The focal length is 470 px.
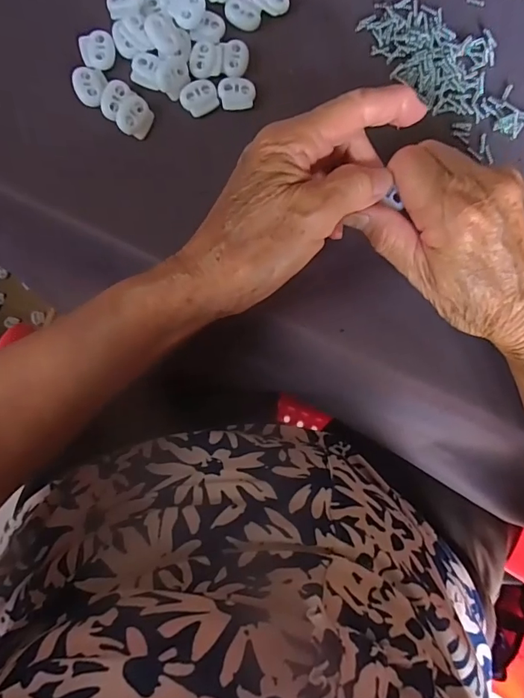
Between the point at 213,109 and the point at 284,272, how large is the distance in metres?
0.13

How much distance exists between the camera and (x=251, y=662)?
0.587 ft

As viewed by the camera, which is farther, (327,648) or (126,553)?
(126,553)

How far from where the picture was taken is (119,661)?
0.17 m

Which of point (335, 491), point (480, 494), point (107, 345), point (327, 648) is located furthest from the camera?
point (480, 494)

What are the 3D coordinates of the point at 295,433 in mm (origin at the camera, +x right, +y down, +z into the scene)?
(25, 62, 346)

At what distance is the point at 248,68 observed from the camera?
0.28m

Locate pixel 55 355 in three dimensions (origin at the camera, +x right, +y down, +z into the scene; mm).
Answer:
(-95, 3, 216)

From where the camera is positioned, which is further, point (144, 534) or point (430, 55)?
point (430, 55)

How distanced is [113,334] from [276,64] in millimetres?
200

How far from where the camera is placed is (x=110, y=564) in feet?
0.81

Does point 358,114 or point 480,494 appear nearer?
point 358,114

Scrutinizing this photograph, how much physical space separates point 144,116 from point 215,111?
0.136 ft

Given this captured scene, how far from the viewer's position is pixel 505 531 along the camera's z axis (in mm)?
366

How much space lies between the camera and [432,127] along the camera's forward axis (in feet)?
0.98

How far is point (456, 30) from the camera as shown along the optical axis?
304 mm

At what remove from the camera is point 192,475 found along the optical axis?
0.938 feet

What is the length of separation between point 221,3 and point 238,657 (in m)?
0.34

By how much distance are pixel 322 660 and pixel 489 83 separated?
0.34 meters

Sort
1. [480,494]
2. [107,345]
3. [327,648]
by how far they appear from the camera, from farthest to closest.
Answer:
[480,494], [107,345], [327,648]

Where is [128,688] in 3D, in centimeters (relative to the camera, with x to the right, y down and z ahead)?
(-4.6, 11.7, 16.3)

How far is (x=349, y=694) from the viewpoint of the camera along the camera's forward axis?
0.18m

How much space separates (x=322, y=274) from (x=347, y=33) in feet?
0.52
